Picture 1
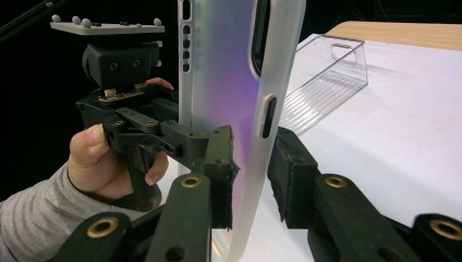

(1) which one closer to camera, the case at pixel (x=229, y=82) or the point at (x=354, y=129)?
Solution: case at pixel (x=229, y=82)
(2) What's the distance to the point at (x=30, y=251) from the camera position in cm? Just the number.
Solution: 27.0
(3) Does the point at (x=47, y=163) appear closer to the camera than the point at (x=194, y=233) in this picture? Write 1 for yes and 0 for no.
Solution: 0
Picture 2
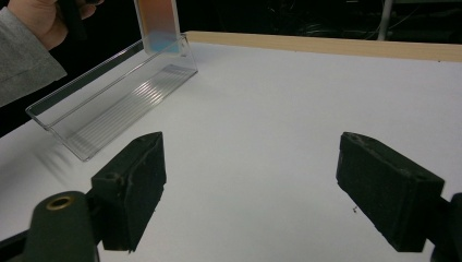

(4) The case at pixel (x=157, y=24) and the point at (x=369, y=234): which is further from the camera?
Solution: case at pixel (x=157, y=24)
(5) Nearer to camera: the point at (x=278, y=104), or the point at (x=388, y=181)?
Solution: point at (x=388, y=181)
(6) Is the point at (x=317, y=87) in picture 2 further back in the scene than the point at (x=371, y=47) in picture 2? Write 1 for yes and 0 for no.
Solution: 0
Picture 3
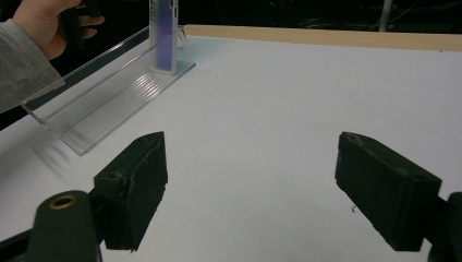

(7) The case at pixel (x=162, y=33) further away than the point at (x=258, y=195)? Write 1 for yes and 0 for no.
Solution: 1
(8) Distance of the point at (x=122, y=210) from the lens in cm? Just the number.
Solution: 6.4
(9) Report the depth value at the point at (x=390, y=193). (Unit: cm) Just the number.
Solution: 6.9
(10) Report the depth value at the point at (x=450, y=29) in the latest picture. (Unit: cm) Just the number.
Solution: 140.2
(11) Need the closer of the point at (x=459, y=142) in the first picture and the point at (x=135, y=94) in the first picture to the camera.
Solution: point at (x=135, y=94) in the first picture
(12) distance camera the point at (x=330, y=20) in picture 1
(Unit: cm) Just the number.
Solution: 138.5
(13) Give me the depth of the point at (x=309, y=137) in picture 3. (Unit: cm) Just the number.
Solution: 26.1
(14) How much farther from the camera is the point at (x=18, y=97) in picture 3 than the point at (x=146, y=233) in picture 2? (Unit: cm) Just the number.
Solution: 12.6
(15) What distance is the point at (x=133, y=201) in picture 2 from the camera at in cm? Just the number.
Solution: 6.9
